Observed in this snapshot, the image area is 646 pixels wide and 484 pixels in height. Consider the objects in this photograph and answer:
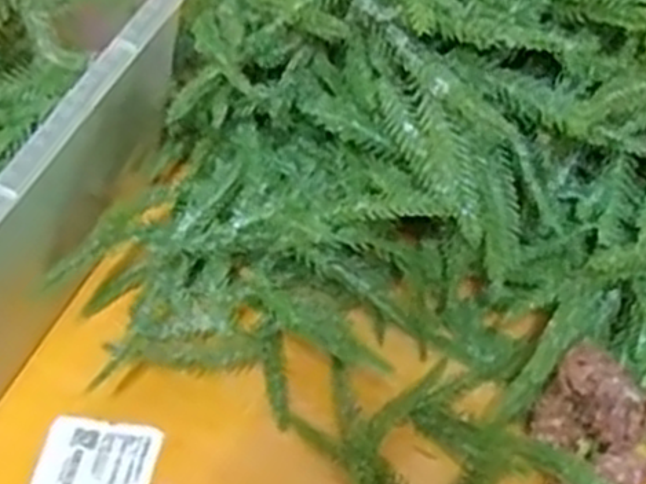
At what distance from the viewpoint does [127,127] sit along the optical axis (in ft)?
1.539

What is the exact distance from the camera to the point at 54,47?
0.426 meters

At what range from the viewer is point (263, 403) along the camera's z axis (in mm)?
447

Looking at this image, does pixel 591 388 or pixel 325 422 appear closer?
pixel 591 388

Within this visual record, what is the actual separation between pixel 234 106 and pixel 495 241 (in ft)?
0.446

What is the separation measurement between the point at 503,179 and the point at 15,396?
0.767ft

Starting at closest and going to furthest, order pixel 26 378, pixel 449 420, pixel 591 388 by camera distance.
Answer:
pixel 591 388
pixel 449 420
pixel 26 378

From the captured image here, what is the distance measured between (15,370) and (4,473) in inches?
1.88

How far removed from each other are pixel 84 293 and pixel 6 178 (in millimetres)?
140

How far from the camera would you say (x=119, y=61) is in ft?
1.282

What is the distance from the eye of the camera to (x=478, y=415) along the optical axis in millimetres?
425

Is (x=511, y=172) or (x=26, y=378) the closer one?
(x=511, y=172)

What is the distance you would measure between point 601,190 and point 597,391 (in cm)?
8.3

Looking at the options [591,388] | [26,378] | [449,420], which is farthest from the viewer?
[26,378]

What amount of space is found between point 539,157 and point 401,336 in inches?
4.14

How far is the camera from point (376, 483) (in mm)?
401

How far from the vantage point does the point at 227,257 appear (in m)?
0.442

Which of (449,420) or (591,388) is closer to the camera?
(591,388)

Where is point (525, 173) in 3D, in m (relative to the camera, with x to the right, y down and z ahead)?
(0.083, -0.028, 0.420)

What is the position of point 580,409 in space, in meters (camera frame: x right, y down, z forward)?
(0.103, 0.067, 0.401)

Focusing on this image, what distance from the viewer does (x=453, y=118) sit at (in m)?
0.392

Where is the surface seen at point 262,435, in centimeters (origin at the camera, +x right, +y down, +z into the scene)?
(-2.6, 8.3, 43.8)

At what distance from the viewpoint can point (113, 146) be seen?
468 millimetres
